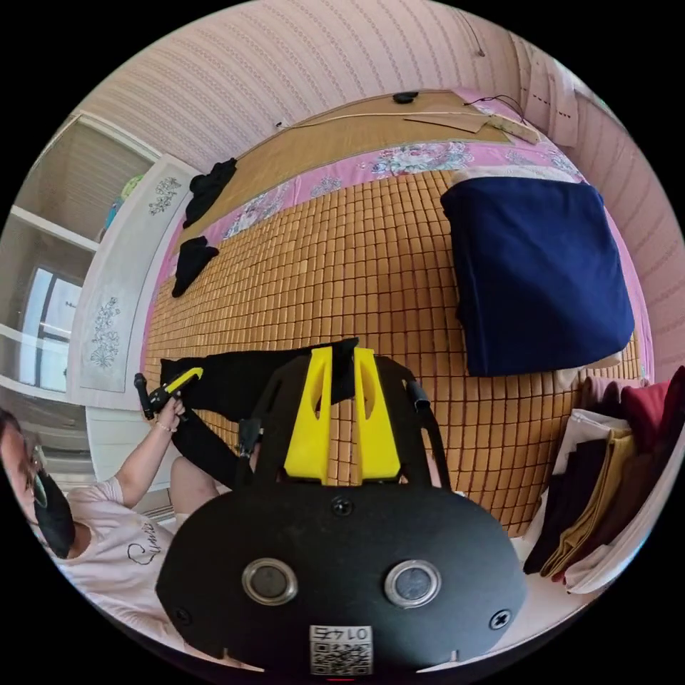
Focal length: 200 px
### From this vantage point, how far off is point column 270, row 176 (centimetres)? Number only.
64.4

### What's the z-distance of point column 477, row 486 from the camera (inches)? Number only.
9.2

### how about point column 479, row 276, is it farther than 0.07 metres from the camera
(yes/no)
yes

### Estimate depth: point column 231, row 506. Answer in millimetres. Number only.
41

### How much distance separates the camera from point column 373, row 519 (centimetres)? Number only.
4.0

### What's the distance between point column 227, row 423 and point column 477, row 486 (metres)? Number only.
0.568

